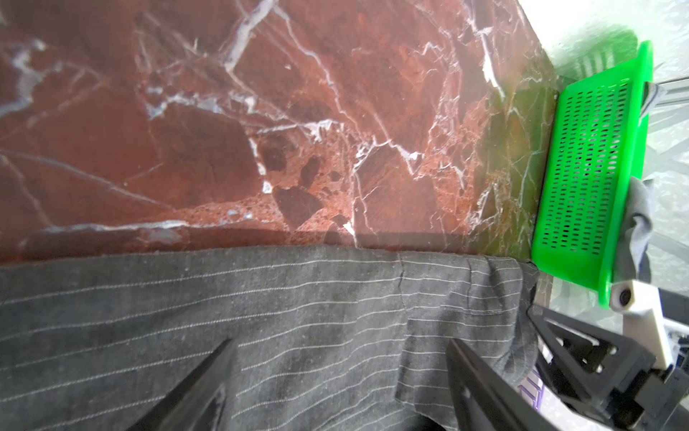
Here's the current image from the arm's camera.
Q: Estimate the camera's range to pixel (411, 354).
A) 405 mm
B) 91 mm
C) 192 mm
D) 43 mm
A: C) 192 mm
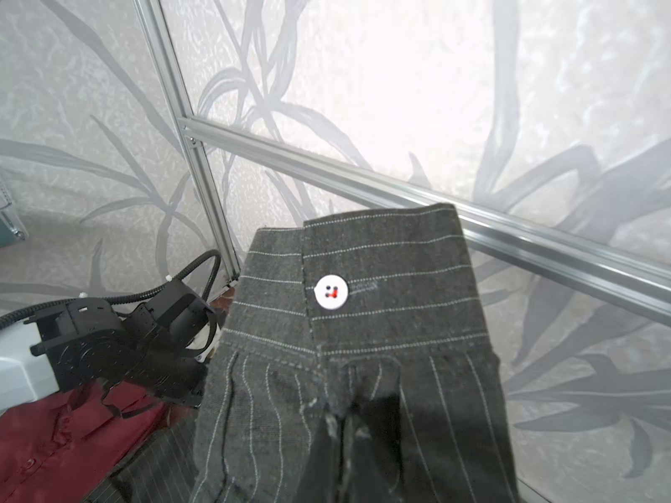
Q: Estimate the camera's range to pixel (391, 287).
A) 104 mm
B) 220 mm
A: A) 104 mm
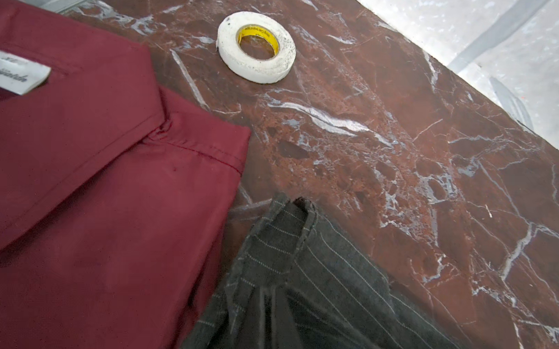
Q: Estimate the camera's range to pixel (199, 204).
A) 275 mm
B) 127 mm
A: B) 127 mm
